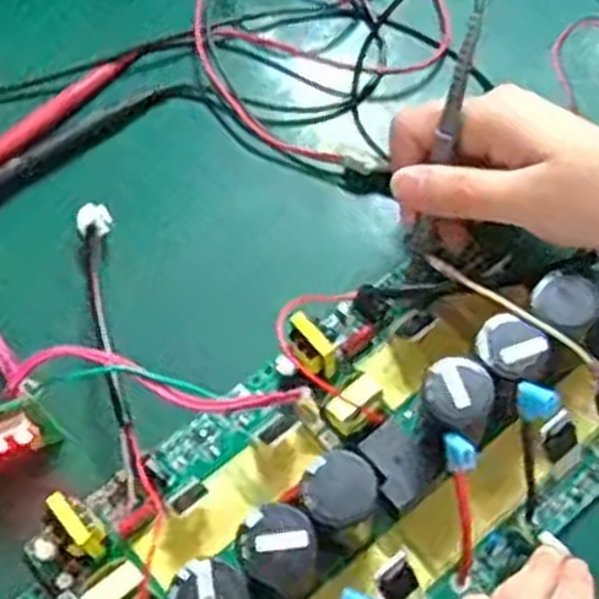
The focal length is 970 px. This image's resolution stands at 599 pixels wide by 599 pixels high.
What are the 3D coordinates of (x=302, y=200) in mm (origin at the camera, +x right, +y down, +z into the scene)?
(2, -50, 496)

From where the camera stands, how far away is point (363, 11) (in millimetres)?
535

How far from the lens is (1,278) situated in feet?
1.594

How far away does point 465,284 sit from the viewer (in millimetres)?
407

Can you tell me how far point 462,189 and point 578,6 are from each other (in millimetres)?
204

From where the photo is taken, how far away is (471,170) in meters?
0.393

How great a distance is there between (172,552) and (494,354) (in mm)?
156

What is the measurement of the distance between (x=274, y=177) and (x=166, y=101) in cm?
7.2

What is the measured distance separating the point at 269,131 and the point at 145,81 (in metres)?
0.072

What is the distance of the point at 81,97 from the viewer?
1.665 feet

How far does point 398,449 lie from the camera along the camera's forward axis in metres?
0.404

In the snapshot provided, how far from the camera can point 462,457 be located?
368 mm

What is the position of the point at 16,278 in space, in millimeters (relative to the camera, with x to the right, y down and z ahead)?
(-137, -11, 488)

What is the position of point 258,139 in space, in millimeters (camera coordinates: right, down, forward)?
(-20, -82, 503)

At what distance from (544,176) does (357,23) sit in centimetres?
19.8

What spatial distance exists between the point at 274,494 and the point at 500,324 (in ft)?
0.398

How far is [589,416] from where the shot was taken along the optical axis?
42.5 centimetres

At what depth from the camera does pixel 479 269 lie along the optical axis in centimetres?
44.6
